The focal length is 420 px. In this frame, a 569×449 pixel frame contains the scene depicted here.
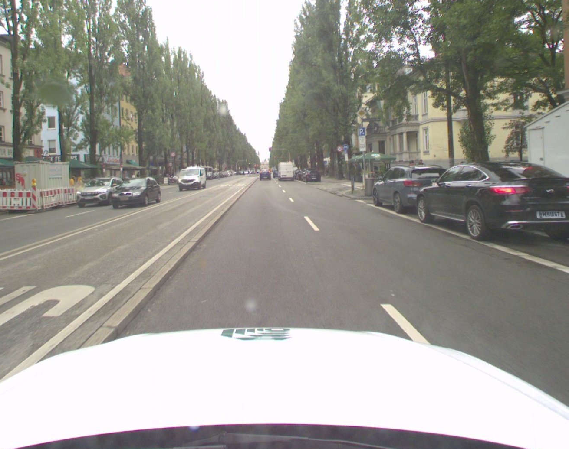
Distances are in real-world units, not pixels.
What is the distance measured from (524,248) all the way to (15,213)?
20.9 metres

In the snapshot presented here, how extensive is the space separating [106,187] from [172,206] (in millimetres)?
7267

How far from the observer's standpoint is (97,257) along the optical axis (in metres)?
7.01

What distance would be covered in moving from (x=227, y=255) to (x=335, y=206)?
10.2 m

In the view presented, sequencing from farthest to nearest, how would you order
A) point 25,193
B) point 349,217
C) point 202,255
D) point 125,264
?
1. point 25,193
2. point 349,217
3. point 202,255
4. point 125,264

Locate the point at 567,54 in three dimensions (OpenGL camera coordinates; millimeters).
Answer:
(14427, 8671, -21979)

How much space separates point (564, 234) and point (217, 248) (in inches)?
273

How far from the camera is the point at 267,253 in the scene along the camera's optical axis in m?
7.74

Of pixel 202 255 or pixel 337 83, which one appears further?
pixel 337 83

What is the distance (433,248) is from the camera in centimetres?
832

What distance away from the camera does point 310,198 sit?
2157cm

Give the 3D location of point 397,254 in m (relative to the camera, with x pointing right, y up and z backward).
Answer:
(1.93, -0.49, -7.69)

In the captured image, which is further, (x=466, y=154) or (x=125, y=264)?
(x=466, y=154)

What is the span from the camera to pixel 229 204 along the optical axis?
17791 mm

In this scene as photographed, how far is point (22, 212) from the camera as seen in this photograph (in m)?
19.7

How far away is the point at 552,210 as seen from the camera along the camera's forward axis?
8.19m

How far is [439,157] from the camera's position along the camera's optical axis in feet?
134

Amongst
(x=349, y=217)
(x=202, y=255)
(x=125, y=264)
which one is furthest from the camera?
(x=349, y=217)

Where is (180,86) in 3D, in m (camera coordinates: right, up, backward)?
(-19.42, 25.08, -74.08)

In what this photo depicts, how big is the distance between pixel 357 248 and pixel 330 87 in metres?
46.6

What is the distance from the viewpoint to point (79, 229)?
11.0m

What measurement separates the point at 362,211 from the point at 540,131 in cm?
614

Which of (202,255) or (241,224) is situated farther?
(241,224)
